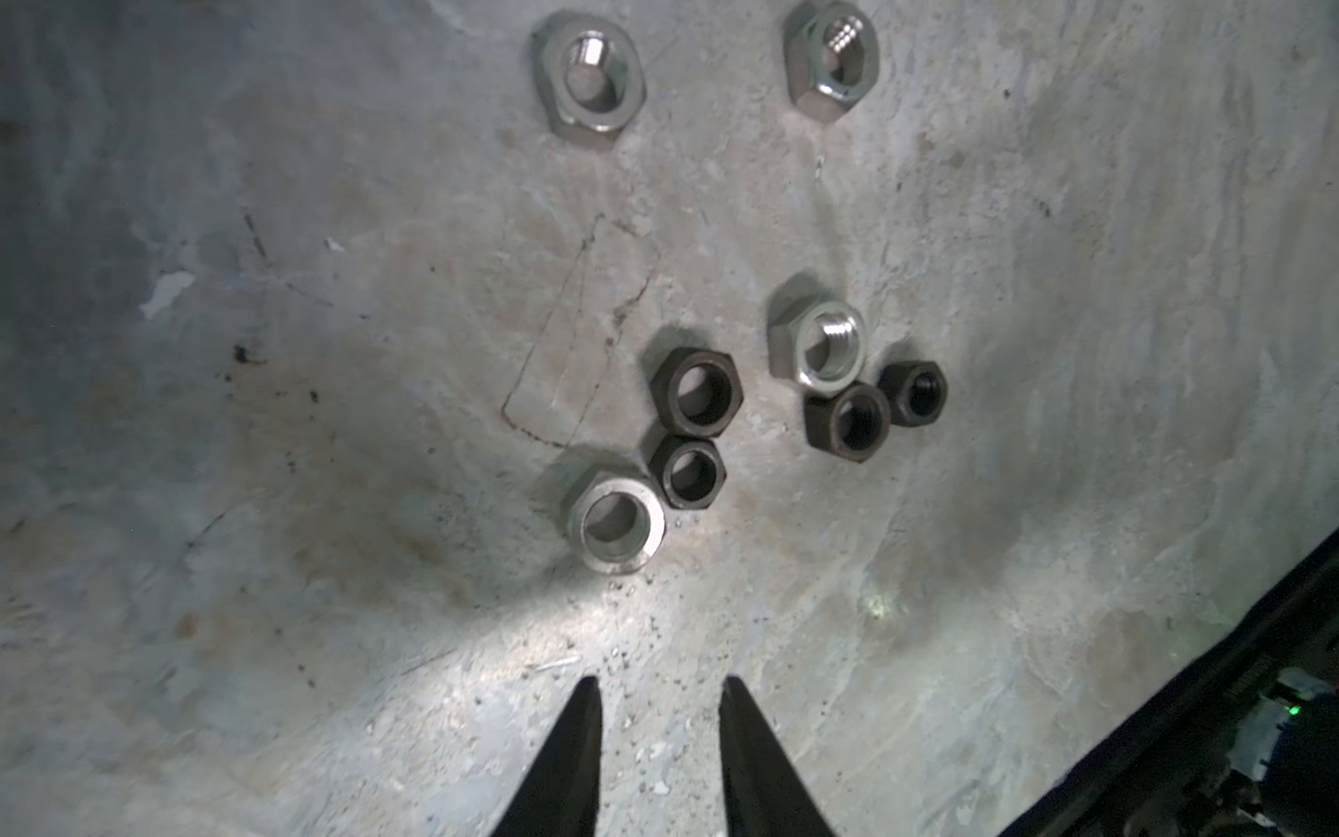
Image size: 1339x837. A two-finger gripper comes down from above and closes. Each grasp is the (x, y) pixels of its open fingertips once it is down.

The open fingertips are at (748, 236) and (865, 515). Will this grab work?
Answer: Yes

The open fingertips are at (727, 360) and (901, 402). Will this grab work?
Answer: No

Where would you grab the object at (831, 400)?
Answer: [[776, 415], [868, 325]]

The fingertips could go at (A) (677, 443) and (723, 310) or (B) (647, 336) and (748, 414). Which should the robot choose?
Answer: B

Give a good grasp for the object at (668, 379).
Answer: [[573, 594], [743, 331]]

